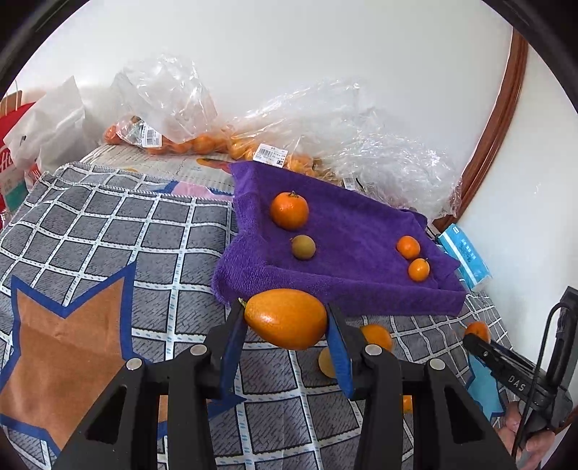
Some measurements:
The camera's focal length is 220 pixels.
[request] Find the distance between the oval orange kumquat near x=287, y=318 and the camera.
[reply] 9.8 cm
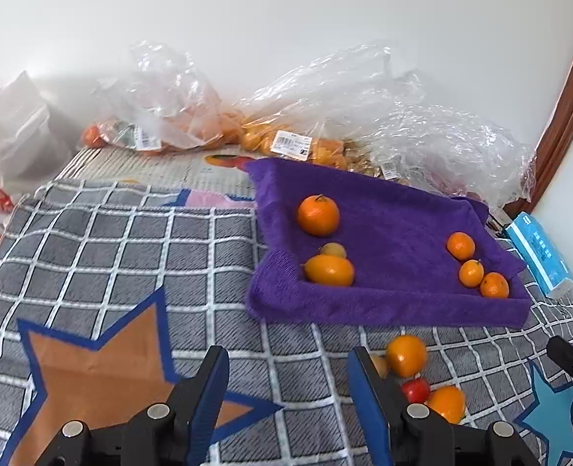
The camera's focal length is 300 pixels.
[request] Find the distance between the blue tissue pack near x=539, y=255 and the camera.
[reply] 37.9 cm
